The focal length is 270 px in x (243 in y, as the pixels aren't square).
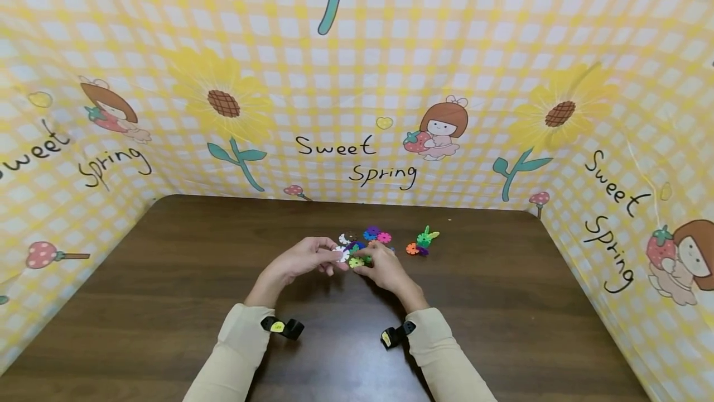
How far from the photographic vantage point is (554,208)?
668 mm

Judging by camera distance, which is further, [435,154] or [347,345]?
[435,154]

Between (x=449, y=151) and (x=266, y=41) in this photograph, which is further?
(x=449, y=151)

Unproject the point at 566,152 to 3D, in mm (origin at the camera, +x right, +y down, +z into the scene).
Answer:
(438, -120, 602)

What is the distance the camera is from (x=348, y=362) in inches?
17.48

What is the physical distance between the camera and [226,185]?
26.72 inches

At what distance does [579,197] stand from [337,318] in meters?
0.578

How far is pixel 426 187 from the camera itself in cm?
67.4

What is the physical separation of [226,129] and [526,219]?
2.497 feet

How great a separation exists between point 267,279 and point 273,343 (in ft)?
0.477

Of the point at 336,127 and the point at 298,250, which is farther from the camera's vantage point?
the point at 336,127

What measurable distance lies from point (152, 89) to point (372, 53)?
0.395 m

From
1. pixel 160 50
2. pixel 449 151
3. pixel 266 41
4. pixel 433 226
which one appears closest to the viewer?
pixel 266 41

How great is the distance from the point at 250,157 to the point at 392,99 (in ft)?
1.126

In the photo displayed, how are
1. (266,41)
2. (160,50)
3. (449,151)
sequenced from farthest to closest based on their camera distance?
1. (449,151)
2. (160,50)
3. (266,41)

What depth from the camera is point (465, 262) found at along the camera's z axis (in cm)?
61.1

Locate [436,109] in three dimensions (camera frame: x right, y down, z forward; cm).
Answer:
(12.9, -19.3, 51.4)

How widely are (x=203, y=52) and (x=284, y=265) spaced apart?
382 mm

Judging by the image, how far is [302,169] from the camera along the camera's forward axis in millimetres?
613

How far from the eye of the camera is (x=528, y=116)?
51.7 centimetres

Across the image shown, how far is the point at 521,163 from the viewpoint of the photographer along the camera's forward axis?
619 millimetres

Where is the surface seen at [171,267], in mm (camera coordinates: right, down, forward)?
(-410, 153, 566)

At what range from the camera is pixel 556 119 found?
531mm
